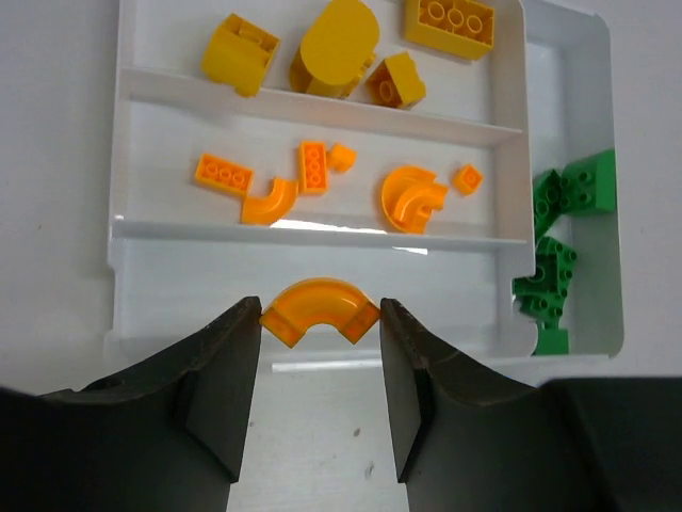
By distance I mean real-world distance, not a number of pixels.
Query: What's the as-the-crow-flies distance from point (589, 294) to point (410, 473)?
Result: 304mm
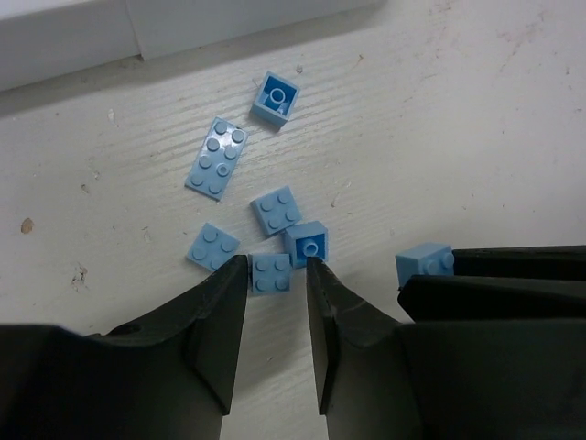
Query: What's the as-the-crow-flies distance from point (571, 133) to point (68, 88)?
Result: 262mm
